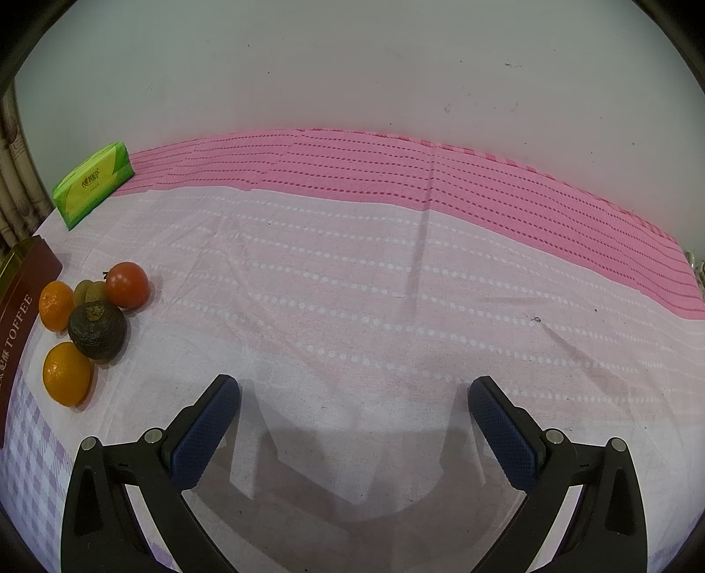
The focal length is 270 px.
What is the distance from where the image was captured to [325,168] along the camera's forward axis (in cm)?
22.8

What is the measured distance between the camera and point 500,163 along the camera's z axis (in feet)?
0.805

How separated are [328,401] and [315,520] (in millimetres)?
53

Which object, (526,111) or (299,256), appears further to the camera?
(526,111)

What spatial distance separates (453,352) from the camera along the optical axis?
0.122 m

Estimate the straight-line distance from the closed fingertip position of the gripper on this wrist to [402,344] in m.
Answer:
0.027

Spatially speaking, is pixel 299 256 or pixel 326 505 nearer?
pixel 326 505

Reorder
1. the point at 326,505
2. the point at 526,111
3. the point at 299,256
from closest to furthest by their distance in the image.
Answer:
the point at 326,505
the point at 299,256
the point at 526,111

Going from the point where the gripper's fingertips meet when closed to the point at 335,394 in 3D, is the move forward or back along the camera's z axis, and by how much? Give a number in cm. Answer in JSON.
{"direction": "back", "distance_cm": 1.8}

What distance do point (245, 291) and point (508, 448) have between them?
0.145 metres

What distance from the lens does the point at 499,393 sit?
87 millimetres

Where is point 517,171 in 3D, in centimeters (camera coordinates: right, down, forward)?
(18.3, -14.2, 23.8)

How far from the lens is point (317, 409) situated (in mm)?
107

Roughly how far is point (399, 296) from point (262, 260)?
3.34 inches

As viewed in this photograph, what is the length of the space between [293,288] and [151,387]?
9.7cm

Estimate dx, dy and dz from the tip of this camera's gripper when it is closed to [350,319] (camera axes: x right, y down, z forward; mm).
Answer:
(-3, -26, 5)

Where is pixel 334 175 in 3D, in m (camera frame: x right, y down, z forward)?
(-0.017, -0.108, 0.220)

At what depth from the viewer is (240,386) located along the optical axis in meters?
0.112

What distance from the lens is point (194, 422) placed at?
2.72 inches

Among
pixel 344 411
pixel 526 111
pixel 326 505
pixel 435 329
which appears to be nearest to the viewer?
pixel 326 505

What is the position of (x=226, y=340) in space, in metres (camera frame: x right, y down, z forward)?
(-0.065, 0.021, 0.126)

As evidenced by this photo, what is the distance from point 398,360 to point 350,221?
10.4 cm

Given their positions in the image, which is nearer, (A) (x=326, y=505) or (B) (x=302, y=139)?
(A) (x=326, y=505)

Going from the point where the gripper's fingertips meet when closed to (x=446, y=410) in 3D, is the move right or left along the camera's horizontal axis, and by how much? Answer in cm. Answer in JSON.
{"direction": "right", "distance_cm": 3.9}

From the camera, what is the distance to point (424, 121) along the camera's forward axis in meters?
0.256

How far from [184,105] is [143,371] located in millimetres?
402

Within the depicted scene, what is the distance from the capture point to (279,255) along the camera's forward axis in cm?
16.1
